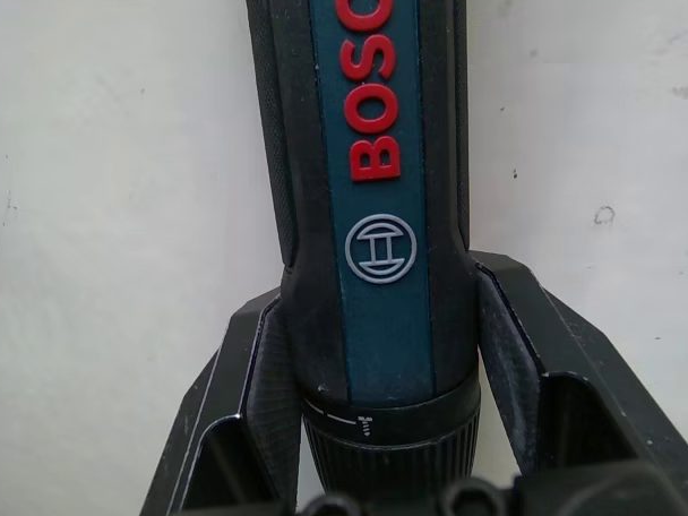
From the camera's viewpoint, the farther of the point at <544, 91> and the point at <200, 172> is the point at <200, 172>.
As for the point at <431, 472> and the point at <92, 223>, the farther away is the point at <92, 223>.
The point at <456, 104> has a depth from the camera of 7 cm.
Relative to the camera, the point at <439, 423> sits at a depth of 8 cm.
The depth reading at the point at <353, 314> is 8 cm.
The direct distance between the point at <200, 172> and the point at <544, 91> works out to 9 cm.
